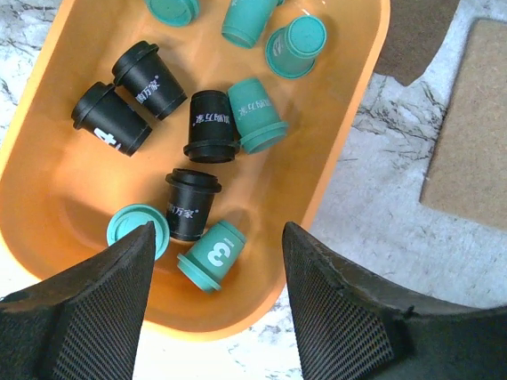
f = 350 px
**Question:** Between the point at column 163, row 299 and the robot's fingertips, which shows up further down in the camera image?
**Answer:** the point at column 163, row 299

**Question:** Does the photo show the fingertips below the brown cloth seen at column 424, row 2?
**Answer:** yes

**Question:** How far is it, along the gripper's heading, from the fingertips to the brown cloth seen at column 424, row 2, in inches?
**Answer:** 6.0 in

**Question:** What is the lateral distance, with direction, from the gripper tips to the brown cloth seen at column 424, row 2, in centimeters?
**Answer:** right by 13.3 cm

